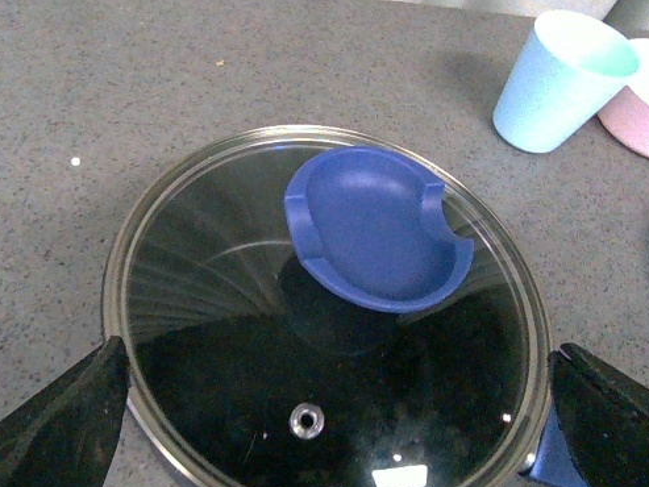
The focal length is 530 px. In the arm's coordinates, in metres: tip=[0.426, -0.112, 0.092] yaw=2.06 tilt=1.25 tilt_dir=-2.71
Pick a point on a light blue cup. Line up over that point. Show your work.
Light blue cup: at (586, 73)
Spot straight below the gripper: (260, 485)
Offset right in the image ≈ 0.197 m
Offset up in the image ≈ 0.258 m
Image right, in the arm's axes = (cos(yaw), sin(yaw)) = (cos(2.06), sin(2.06)) = (-0.470, 0.883)
Image up, in the arm's axes = (-sin(yaw), cos(yaw)) = (-0.883, -0.470)
Move = offset right × image right + offset up × image up = 0.197 × (-0.470, 0.883) + 0.258 × (-0.883, -0.470) = (-0.320, 0.053) m
Goal = tip + move = (0.426, -0.112) + (-0.320, 0.053) = (0.106, -0.059) m
Length of the move = √((-0.320)² + 0.053²) = 0.324 m
Lined up already (within 0.02 m)? 0.324 ≥ 0.02, so no
